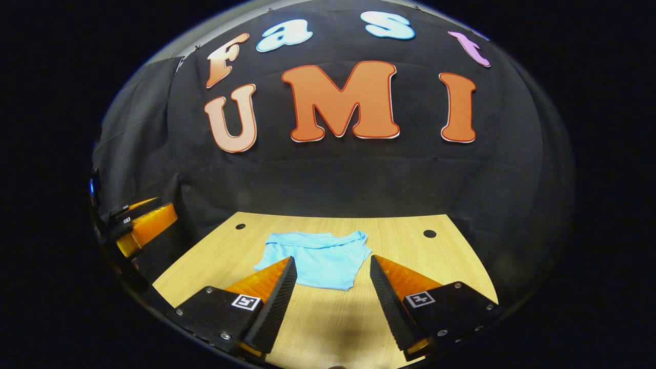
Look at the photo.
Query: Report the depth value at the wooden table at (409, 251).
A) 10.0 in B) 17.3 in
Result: B
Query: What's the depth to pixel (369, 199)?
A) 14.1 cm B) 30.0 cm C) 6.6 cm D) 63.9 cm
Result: D
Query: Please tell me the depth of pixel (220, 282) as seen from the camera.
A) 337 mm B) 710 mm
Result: A
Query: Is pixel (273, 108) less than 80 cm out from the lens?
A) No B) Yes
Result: B
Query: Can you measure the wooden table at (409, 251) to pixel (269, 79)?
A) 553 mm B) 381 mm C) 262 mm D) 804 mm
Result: D
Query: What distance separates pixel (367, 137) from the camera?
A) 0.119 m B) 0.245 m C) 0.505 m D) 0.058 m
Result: C
